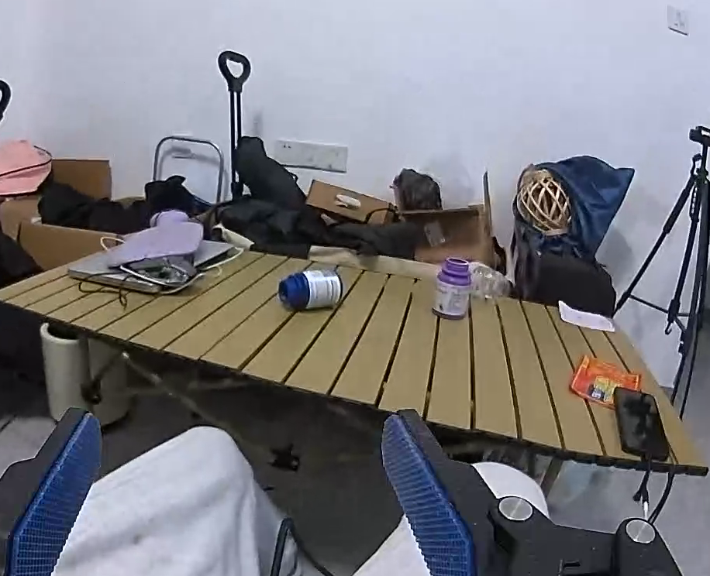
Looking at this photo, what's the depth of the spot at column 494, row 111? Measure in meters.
I'd estimate 1.405 meters.
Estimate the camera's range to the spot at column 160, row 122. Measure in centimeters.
The spot at column 160, row 122 sits about 160.8 centimeters away.
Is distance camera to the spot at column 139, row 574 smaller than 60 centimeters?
Yes.
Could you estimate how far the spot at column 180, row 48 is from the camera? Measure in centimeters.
Its depth is about 151.5 centimeters.
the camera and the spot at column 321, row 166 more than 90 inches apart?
No.
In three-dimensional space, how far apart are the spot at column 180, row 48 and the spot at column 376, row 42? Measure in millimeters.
Estimated: 722 millimeters.
